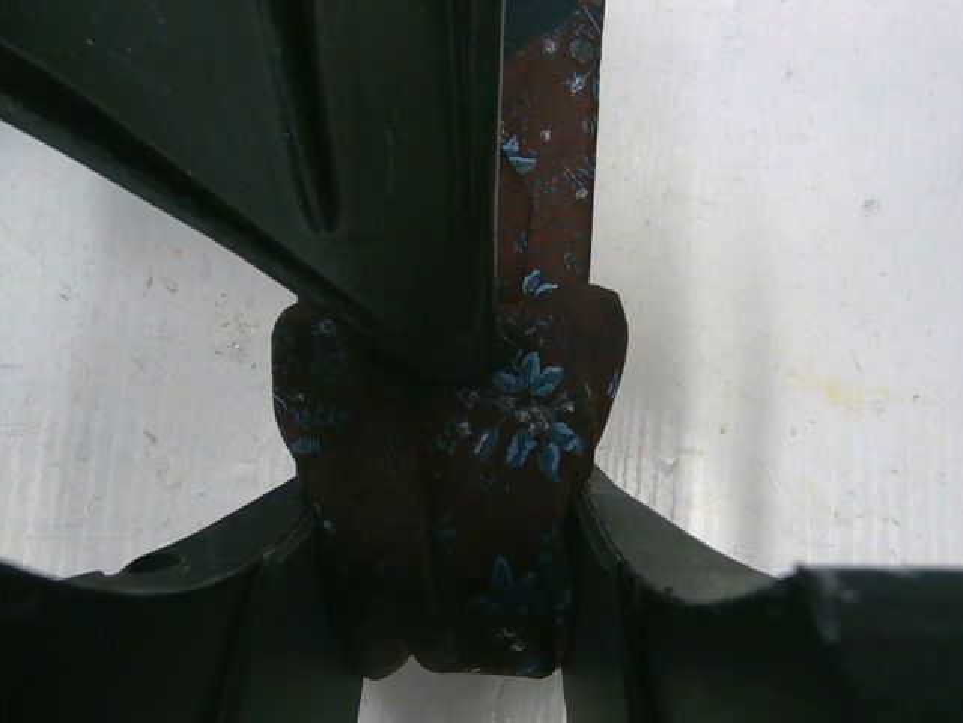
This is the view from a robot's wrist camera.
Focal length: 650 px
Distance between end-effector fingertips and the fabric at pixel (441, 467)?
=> 42 millimeters
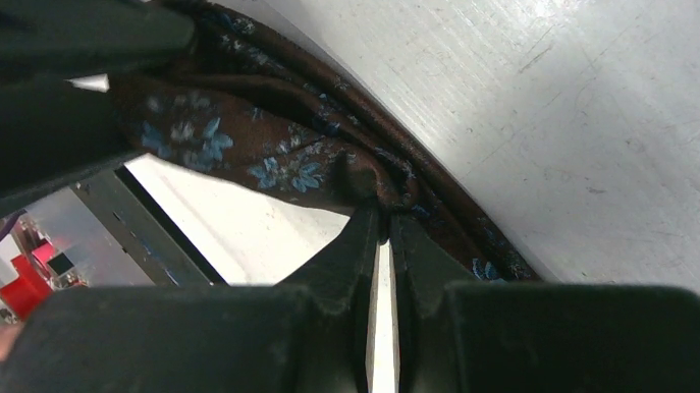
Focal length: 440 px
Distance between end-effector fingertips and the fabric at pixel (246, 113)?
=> 55 millimeters
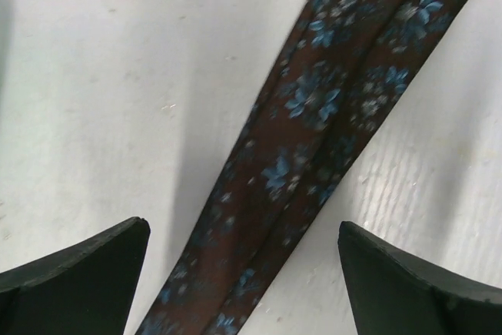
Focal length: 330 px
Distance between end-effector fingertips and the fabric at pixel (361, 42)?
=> 102 millimeters
